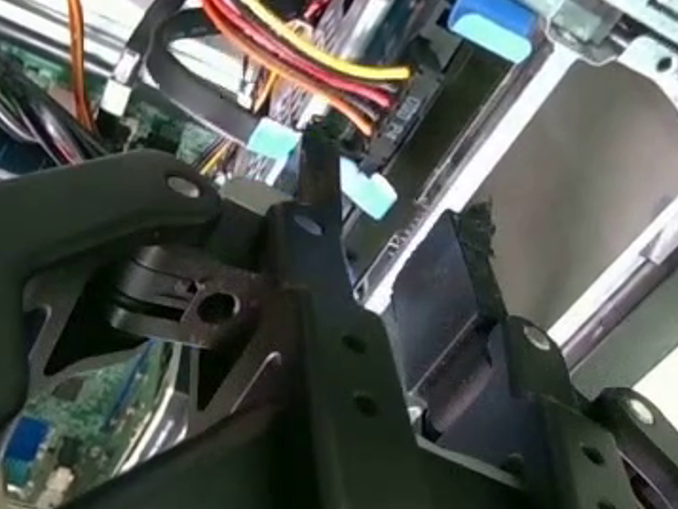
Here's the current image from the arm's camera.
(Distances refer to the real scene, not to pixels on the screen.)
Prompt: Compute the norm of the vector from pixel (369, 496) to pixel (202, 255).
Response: roughly 1.8 inches

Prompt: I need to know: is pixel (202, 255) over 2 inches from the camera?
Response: yes

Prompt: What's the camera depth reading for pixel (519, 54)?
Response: roughly 6.0 inches

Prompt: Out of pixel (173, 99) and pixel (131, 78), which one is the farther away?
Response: pixel (131, 78)

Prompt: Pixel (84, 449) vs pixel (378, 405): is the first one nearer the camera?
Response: no

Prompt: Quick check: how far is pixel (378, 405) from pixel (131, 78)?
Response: roughly 8.2 inches

